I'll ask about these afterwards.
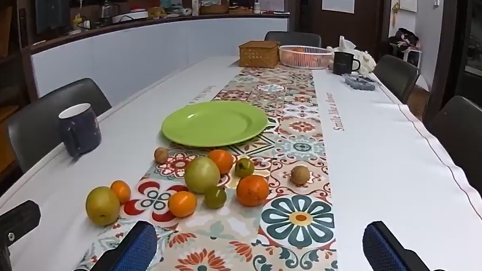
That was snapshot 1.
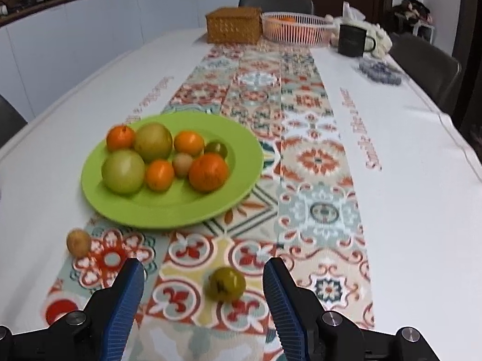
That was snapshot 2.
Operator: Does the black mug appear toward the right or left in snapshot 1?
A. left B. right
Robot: A. left
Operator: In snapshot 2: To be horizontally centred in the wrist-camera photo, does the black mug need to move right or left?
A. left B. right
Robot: A. left
